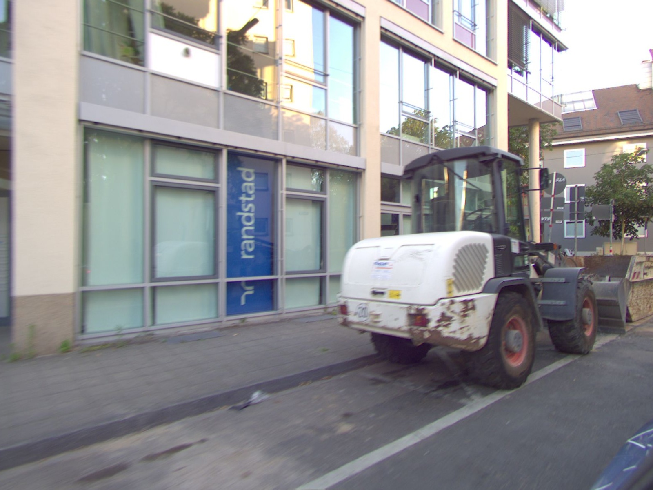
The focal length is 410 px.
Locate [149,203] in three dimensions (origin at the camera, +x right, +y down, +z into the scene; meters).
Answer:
(-2.77, -0.62, 6.26)

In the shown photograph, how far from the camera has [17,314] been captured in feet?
16.2

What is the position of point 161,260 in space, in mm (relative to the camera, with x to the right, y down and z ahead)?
(-2698, 245, 6538)

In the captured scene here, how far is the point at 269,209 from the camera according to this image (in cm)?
794

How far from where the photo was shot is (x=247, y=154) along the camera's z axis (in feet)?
24.9

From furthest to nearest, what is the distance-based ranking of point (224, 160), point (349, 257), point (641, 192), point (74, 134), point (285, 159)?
point (641, 192) > point (285, 159) > point (224, 160) > point (74, 134) > point (349, 257)

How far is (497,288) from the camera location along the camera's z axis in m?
4.17

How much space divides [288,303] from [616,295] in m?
5.75

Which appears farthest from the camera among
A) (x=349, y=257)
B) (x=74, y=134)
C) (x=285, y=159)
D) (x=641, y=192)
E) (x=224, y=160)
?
(x=641, y=192)

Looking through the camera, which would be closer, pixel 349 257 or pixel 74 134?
pixel 349 257

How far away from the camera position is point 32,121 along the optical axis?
5096 mm

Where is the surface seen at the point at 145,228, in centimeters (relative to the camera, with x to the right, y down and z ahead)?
(-283, -25, 626)

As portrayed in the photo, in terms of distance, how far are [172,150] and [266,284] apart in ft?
9.60

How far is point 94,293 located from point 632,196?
3085 cm

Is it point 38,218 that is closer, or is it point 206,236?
point 38,218

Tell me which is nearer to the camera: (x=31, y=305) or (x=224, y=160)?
(x=31, y=305)

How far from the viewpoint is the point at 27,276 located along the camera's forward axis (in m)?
5.08

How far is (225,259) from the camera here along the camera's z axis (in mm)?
7343

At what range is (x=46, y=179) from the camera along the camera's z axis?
5207mm

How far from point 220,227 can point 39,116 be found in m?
2.95

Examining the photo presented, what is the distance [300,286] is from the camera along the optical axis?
8.39 metres

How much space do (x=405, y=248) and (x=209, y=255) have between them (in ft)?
13.0

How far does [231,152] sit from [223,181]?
2.21 feet
